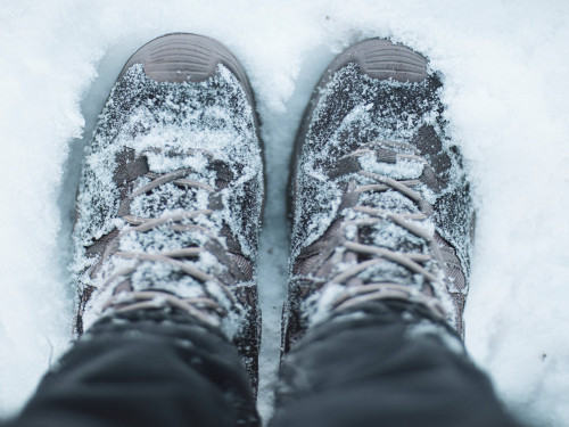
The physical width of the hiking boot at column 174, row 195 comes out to 113 mm.
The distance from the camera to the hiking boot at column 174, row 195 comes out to 343 mm.
